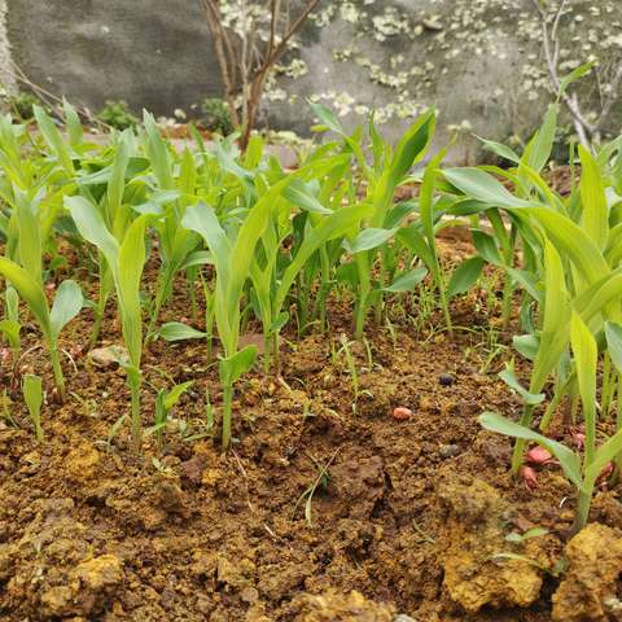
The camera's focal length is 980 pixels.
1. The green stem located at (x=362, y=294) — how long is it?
5 cm
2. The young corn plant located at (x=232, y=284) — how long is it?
14 cm
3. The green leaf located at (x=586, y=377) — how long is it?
7 cm
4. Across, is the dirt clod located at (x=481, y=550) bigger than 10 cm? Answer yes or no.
no
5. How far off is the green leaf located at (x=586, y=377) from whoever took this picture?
44 cm
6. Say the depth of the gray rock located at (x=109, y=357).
59 cm
